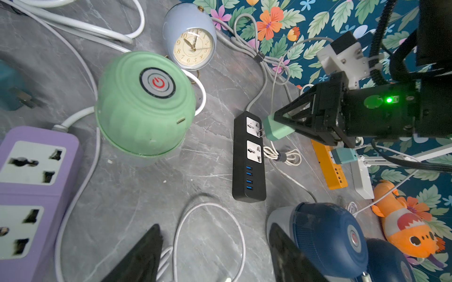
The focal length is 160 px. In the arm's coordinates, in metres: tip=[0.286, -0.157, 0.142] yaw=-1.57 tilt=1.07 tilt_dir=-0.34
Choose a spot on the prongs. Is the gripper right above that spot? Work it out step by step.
Prongs: at (261, 131)
Where the gripper would land: (161, 233)
Error right in the picture ≈ 0.156 m
Error up in the picture ≈ 0.168 m
Picture right, in the arm's axes = (cos(yaw), sin(yaw)) = (cos(-1.57), sin(-1.57)) = (0.001, -1.000)
Picture up, in the arm's axes = (-sin(yaw), cos(yaw)) = (1.000, 0.001)
Move = error right × picture right + error up × picture up = 0.156 × (0.001, -1.000) + 0.168 × (1.000, 0.001) = (0.168, -0.156) m
New position = tip + move = (0.286, -0.157) + (0.168, -0.156) = (0.454, -0.313) m
Length of the move = √(0.168² + (-0.156)²) = 0.229 m
Lined up (within 0.02 m)? 0.229 ≥ 0.02, so no
